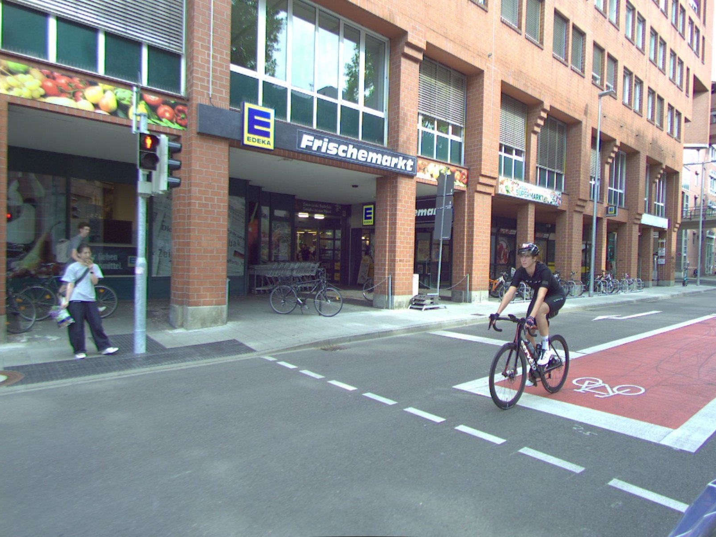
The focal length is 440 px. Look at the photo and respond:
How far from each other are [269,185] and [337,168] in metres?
4.17

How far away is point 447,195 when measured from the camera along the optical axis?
13.1m

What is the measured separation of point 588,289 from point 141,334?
810 inches

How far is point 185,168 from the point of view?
8845mm

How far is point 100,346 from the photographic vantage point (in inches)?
270

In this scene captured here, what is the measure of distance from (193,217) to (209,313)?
1851 millimetres

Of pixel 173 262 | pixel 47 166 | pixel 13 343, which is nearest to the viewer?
pixel 13 343

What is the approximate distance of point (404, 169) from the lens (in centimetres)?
1225

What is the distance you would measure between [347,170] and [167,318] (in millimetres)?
5870

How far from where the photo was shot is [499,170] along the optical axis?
14991mm

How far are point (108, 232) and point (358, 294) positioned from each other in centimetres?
771

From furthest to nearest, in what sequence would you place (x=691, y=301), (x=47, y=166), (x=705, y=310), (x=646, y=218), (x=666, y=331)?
1. (x=646, y=218)
2. (x=691, y=301)
3. (x=705, y=310)
4. (x=47, y=166)
5. (x=666, y=331)

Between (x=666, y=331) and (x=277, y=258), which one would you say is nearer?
(x=666, y=331)

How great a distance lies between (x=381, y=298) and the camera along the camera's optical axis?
12626mm

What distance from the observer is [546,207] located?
1989 centimetres

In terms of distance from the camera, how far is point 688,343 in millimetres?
8482

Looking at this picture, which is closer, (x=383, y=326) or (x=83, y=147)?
(x=383, y=326)

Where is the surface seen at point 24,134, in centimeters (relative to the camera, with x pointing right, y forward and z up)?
(-683, 920, 265)

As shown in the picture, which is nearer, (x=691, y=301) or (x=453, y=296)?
(x=453, y=296)

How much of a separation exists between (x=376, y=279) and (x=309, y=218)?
8370 mm

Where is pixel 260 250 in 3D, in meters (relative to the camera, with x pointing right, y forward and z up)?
(-3.36, 15.31, 0.60)

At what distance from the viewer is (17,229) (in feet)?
33.9

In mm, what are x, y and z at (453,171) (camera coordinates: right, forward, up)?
(3081, 14198, 3004)
